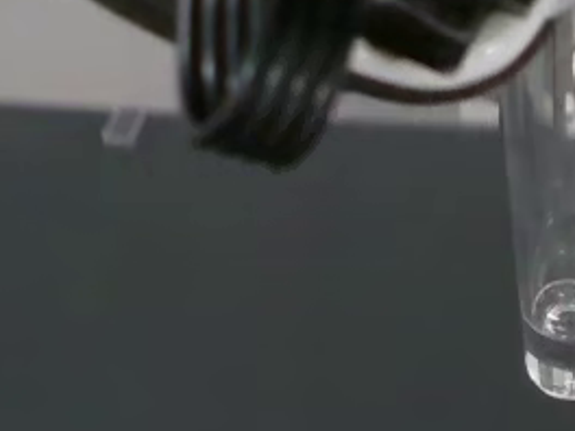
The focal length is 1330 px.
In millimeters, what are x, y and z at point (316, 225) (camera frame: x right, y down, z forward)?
(16, 5, 742)

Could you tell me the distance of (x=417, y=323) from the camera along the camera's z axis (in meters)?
0.66

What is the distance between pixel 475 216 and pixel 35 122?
283 mm

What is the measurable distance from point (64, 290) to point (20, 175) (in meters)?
0.12

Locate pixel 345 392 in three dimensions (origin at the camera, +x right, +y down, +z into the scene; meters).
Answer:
(0.027, 0.083, 0.619)

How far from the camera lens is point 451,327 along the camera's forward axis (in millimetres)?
659

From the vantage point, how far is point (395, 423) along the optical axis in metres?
0.60

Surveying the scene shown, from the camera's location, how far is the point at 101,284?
69.6 cm

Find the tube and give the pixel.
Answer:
(573, 194)

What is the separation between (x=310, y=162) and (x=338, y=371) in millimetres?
198

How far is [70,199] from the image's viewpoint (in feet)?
2.51

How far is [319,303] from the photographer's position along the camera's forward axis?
0.68m

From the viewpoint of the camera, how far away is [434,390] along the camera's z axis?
619mm

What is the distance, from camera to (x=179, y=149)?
0.82 meters
